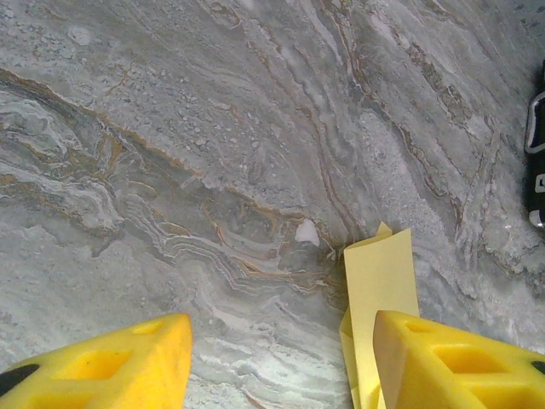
Of pixel (x=231, y=279) and pixel (x=524, y=183), the more distant from the viewpoint is pixel (x=524, y=183).
The distance from the camera to pixel (x=402, y=109) is 31.9 cm.
In this image, the depth of pixel (x=100, y=291) is roughly 16.6 cm.
